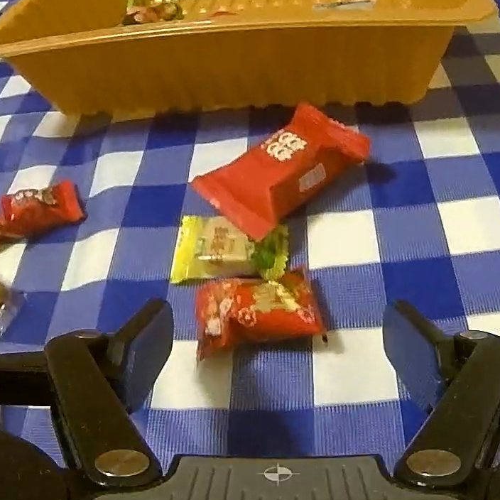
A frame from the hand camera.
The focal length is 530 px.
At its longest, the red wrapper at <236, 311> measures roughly 4.1cm.
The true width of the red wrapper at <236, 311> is 2.2cm.
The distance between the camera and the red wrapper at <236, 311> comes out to 17.3cm.
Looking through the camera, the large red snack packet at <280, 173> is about 20.9cm away.
